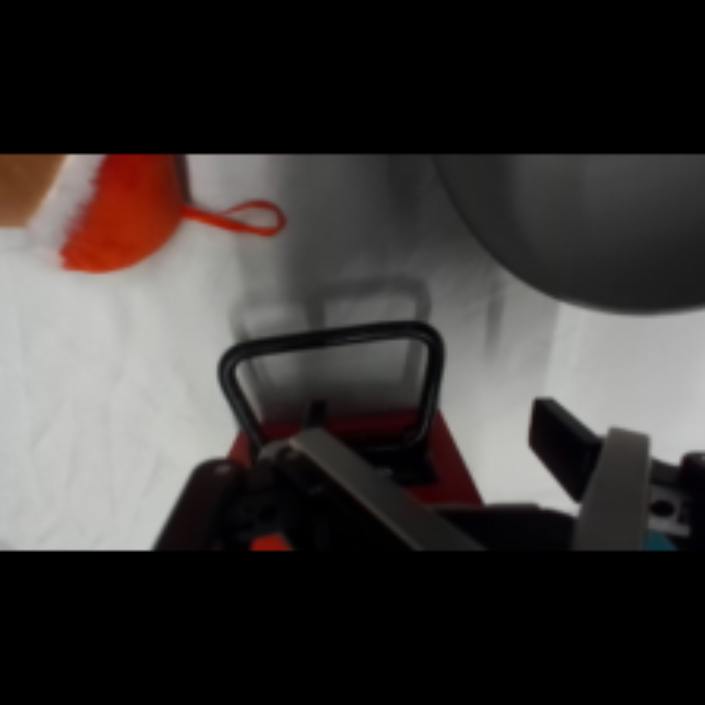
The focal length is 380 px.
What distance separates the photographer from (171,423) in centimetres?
22.6

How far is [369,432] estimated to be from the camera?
19.1 cm

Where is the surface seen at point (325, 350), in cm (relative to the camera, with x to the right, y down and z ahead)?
(-1.5, -0.3, 20.7)

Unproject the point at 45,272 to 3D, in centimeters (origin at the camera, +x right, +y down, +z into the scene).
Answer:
(-15.0, -4.2, 18.6)

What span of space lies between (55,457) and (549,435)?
276 millimetres

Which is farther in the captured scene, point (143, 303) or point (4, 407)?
point (4, 407)

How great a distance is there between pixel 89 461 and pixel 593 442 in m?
0.269

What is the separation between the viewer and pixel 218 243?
0.595 ft

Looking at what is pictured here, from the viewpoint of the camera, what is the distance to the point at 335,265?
0.187 m

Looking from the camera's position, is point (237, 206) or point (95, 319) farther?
point (95, 319)

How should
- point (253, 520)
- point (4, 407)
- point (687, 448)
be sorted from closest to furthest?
1. point (253, 520)
2. point (4, 407)
3. point (687, 448)

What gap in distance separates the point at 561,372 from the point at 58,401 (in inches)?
11.36

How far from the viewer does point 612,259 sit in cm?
15.3

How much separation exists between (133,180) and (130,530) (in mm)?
238

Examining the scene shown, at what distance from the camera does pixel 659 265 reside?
0.486 feet

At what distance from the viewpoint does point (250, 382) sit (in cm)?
21.5

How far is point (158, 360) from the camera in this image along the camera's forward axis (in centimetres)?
20.8

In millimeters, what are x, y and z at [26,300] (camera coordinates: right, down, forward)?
(-165, -29, 192)

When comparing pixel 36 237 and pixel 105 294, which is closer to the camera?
pixel 36 237

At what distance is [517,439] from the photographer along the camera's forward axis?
0.238 metres

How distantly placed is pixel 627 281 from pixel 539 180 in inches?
2.32

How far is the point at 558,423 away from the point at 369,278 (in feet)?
0.351

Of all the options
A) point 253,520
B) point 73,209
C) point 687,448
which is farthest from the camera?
point 687,448
